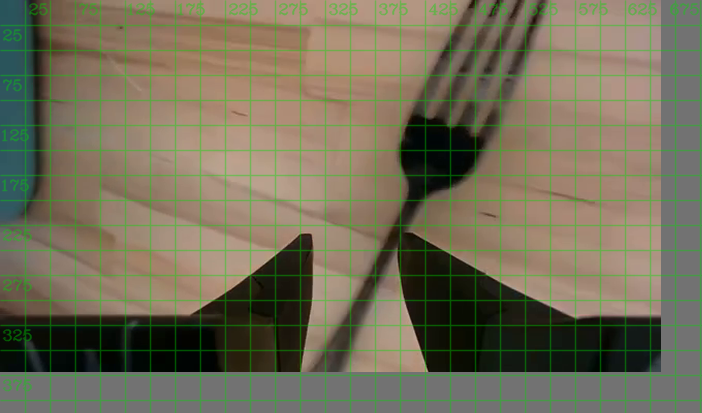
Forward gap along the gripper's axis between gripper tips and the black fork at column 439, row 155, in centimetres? approx. 2.1 centimetres
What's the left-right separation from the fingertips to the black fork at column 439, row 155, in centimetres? right: 3.0 centimetres
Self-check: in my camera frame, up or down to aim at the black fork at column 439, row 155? up
